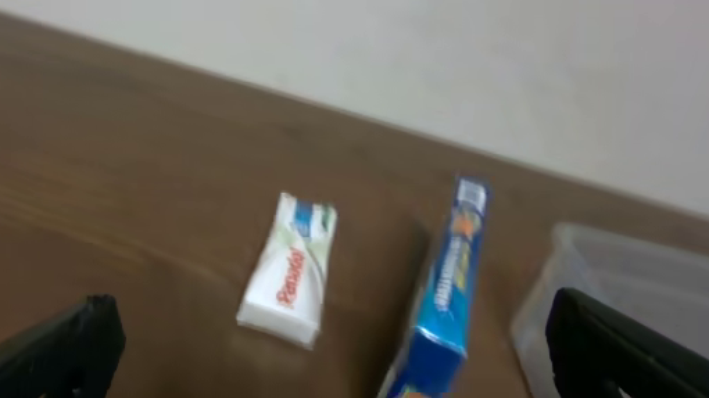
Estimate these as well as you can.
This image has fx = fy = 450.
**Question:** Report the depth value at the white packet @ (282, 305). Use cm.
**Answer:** About 28.2 cm.

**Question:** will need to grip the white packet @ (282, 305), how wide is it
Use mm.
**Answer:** About 47 mm.

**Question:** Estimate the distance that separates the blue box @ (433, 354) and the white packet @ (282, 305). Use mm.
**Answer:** About 110 mm.

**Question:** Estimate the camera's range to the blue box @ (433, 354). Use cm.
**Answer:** About 20.2 cm.

